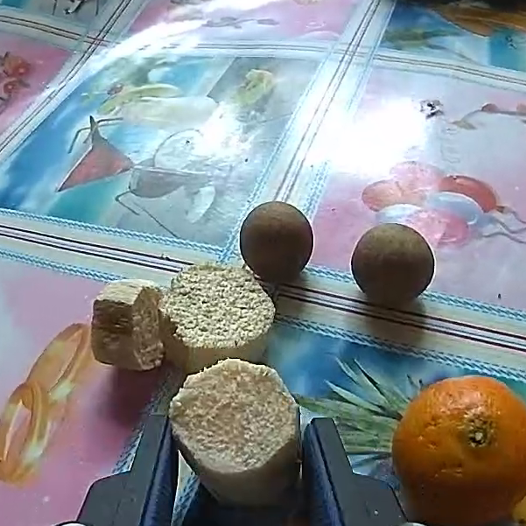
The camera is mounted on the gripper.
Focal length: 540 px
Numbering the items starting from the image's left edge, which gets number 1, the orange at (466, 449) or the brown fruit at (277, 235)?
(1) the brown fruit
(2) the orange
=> 1
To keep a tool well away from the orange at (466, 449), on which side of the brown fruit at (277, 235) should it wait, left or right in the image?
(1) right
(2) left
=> 2
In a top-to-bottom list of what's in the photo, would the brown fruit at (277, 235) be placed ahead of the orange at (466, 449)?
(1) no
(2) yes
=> 2
